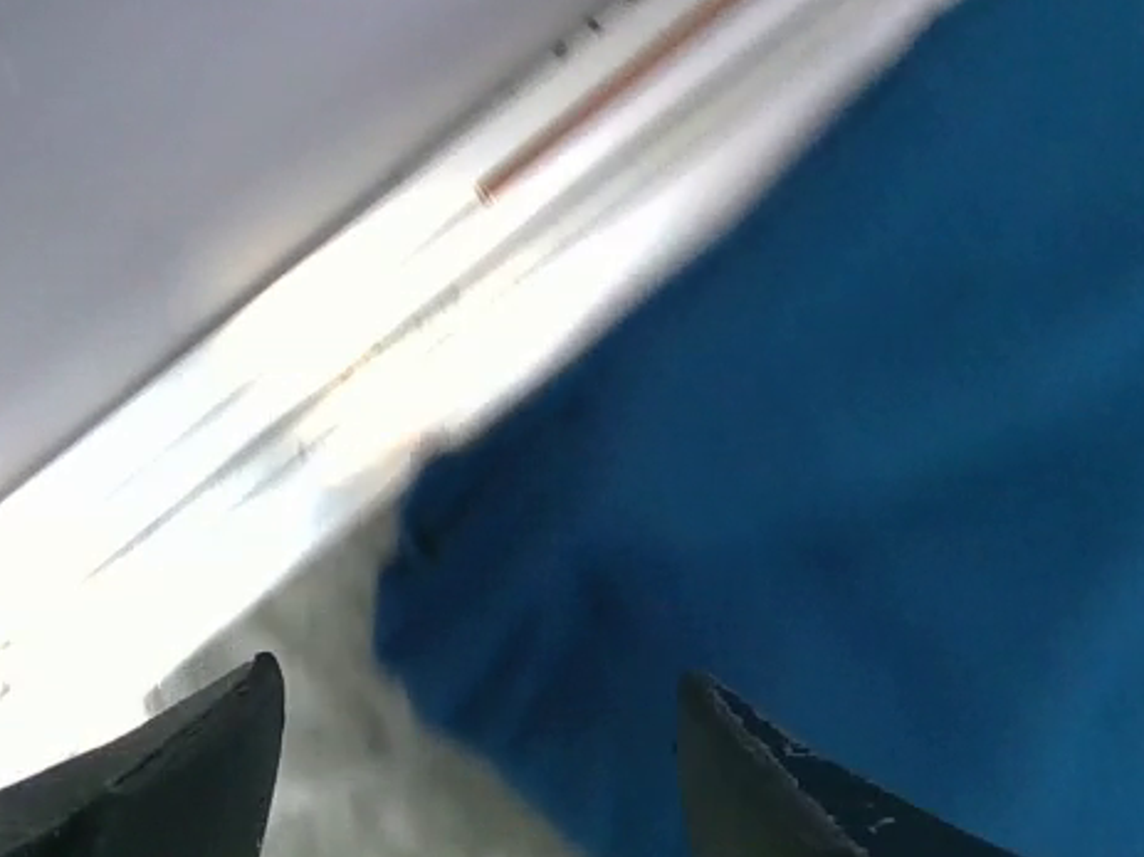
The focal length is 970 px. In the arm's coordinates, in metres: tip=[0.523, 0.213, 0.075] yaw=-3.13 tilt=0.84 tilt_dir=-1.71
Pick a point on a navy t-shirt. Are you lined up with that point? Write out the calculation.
Navy t-shirt: pixel (915, 448)
Going straight down, the gripper lands at: (447, 648)
Offset right in the image ≈ 0.102 m
Offset up in the image ≈ 0.043 m
Image right, in the arm's axes = (cos(yaw), sin(yaw)) = (cos(-3.13), sin(-3.13)) = (-1.000, -0.012)
Image up, in the arm's axes = (-sin(yaw), cos(yaw)) = (0.012, -1.000)
Move = offset right * image right + offset up * image up = 0.102 * (-1.000, -0.012) + 0.043 * (0.012, -1.000) = (-0.101, -0.044) m
Goal = tip + move = (0.523, 0.213) + (-0.101, -0.044) = (0.422, 0.169) m
Distance to move = sqrt((-0.101)^2 + (-0.044)^2) = 0.110 m
Lined up (within 0.02 m)? 0.110 >= 0.02, so no
